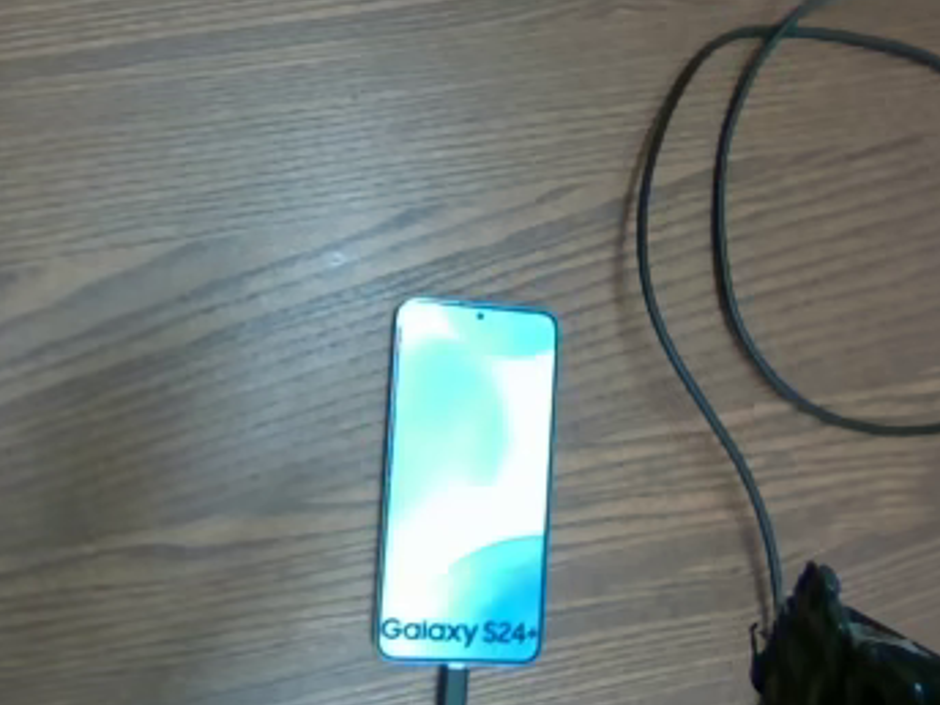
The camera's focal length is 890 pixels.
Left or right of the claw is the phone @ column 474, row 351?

The lateral correction needed for the phone is to the right.

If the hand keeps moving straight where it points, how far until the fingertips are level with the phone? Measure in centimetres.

In the gripper's forward direction, the gap from the tips to the phone measures 28.2 cm.

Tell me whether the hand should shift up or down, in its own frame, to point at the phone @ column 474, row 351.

In the gripper's own frame, the vertical direction toward the phone @ column 474, row 351 is down.

